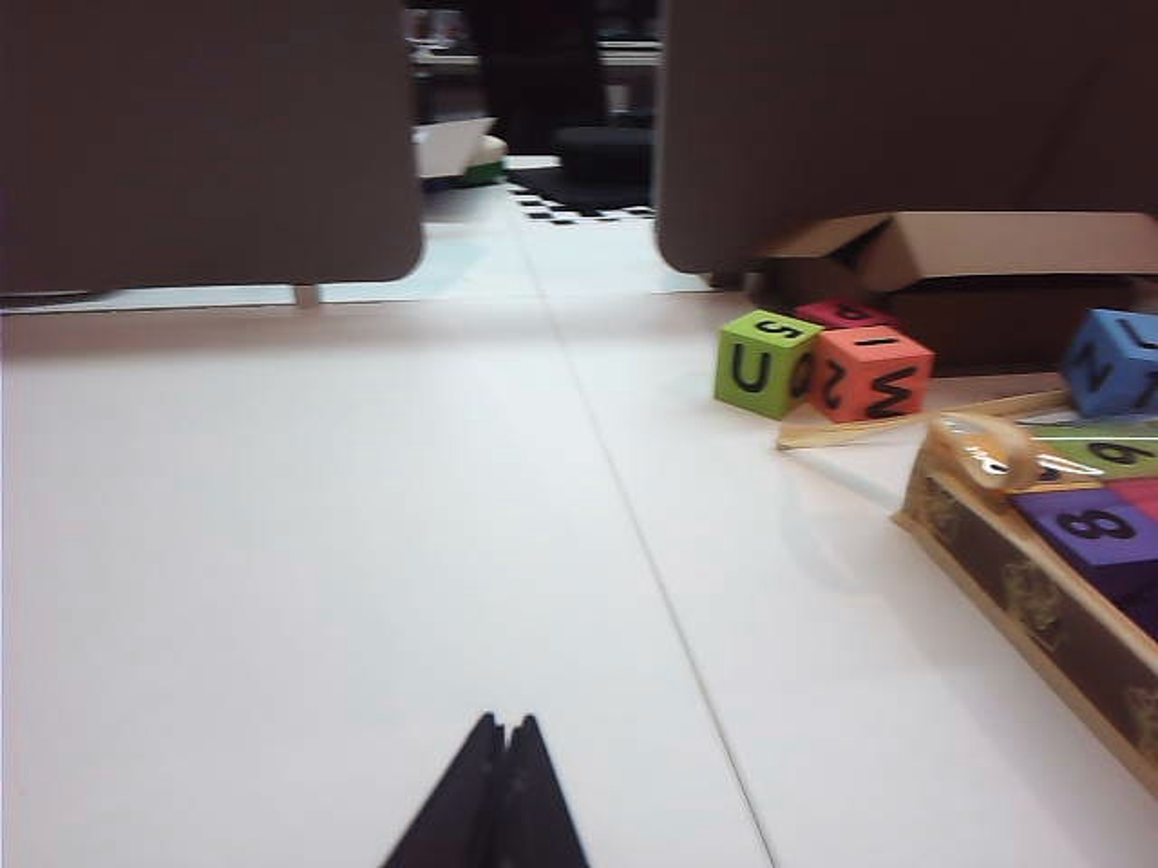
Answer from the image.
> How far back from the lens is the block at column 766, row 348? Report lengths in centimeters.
52.5
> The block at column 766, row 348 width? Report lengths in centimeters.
6.2
